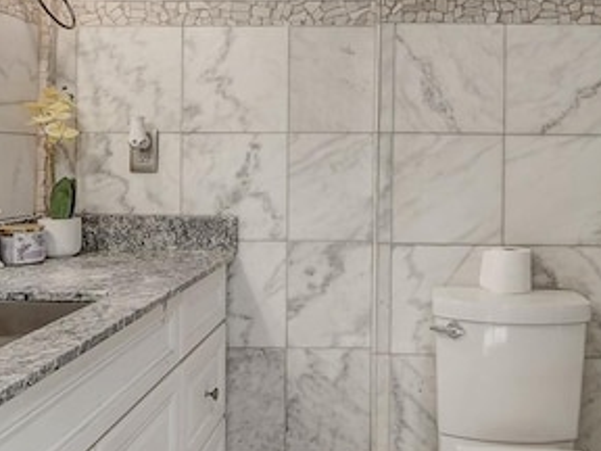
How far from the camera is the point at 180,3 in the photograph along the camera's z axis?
78.4 inches

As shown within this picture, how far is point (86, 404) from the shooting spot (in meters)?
1.16

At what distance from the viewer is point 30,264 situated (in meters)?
1.84

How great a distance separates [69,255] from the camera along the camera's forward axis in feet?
6.48

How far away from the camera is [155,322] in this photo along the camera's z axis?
1.45m

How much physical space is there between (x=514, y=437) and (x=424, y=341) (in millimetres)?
360

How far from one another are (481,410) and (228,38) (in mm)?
1253

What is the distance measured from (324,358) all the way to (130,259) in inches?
24.3

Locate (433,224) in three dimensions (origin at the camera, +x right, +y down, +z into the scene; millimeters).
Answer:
(385, -5, 1884)

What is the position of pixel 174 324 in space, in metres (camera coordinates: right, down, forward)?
(-0.27, 0.21, 1.57)

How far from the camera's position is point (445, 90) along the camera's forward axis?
1.83 m

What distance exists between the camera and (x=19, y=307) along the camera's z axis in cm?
148

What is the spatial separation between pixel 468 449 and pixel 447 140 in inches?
31.9

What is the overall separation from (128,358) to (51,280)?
39 centimetres

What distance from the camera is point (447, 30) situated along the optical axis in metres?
1.81

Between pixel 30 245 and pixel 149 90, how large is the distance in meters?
0.54

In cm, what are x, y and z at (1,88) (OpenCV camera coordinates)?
(-79, -38, 189)

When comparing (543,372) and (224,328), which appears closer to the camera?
(543,372)

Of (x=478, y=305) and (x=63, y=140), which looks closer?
(x=478, y=305)

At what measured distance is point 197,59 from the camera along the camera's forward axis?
78.7 inches
